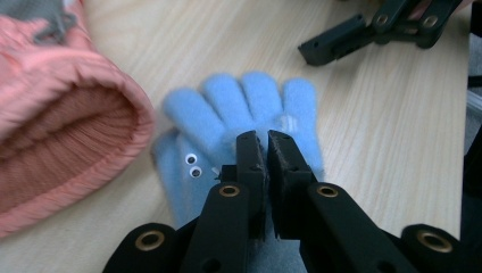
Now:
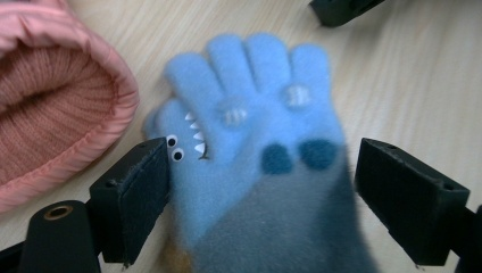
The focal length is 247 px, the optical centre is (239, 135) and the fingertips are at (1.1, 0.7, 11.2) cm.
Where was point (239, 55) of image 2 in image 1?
[234, 91]
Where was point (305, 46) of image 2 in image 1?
[295, 80]
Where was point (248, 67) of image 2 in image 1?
[244, 100]
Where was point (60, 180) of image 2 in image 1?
[80, 196]
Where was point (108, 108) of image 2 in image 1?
[127, 134]
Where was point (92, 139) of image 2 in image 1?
[111, 160]
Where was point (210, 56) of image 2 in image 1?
[207, 93]
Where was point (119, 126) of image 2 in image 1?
[136, 150]
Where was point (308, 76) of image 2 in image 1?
[297, 108]
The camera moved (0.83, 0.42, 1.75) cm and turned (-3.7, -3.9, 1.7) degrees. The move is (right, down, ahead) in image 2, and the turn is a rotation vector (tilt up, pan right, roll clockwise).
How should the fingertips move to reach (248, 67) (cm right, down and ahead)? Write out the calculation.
Match in image 1: (244, 100)
Lens distortion: small
With the camera's turn undone = (244, 100) rotated by (3.7, 3.9, -1.7) degrees = (260, 83)
Disparity in y = 83 - 67 = 16 px
Pixels from centre = 83 - 135 = -52 px
Depth = (focal length × move down - pixels from centre × move ahead) / disparity = (247 × 0.42 - (-52) × 1.75) / 16 = (103.74 - (-91)) / 16 = 194.74 / 16 = 12.2 cm
Right of the camera = (x - centre x) × depth / focal length = (248 - 239) × 12.2 / 247 = 0.4 cm
Down from the camera = (y - centre y) × depth / focal length = (67 - 135) × 12.2 / 247 = -3.4 cm
From the fingertips = (right, down, depth) - fingertips = (0.4, -3.4, 12.2) - (1.1, 0.7, 11.2) = (-0.7, -4.1, 1.0) cm
Between the fingers? no
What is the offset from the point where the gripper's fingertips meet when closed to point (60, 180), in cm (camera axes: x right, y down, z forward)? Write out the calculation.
Match in image 1: (80, 196)
Lens distortion: small
With the camera's turn undone = (80, 196) rotated by (3.7, 3.9, -1.7) degrees = (106, 181)
Disparity in x = 106 - 60 = 46 px
Pixels from centre = 106 - 239 = -133 px
Depth = (focal length × move right - pixels from centre × move ahead) / disparity = (247 × 0.83 - (-133) × 1.75) / 46 = (205.01 - (-232.75)) / 46 = 437.76 / 46 = 9.5 cm
Right of the camera = (x - centre x) × depth / focal length = (60 - 239) × 9.5 / 247 = -6.9 cm
Down from the camera = (y - centre y) × depth / focal length = (180 - 135) × 9.5 / 247 = 1.7 cm
From the fingertips = (right, down, depth) - fingertips = (-6.9, 1.7, 9.5) - (1.1, 0.7, 11.2) = (-8.0, 1.0, -1.7) cm
Between the fingers? no
